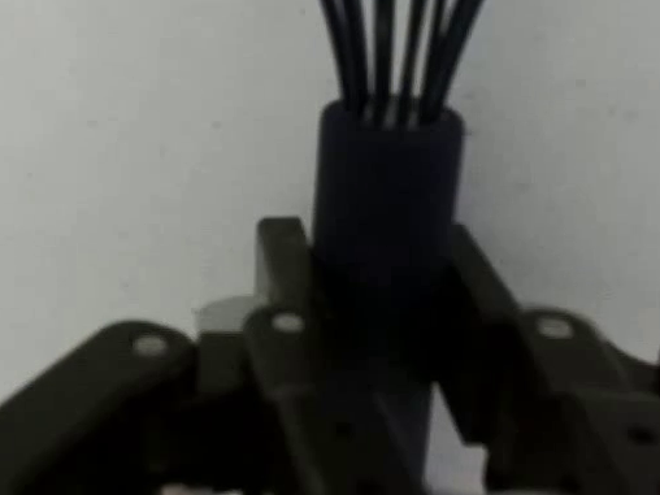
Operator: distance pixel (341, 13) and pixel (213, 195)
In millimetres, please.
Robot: 60
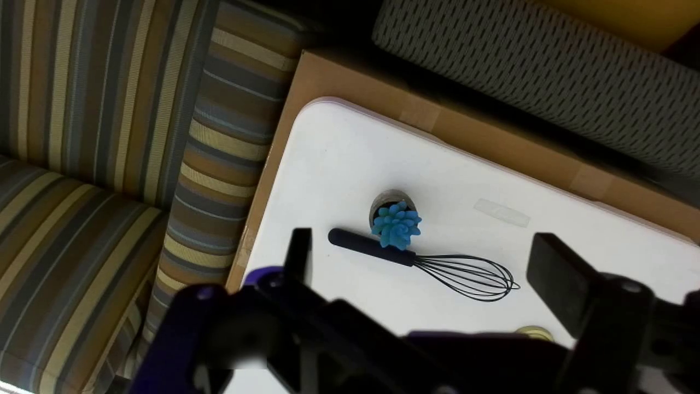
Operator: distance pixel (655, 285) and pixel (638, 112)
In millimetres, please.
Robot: 250
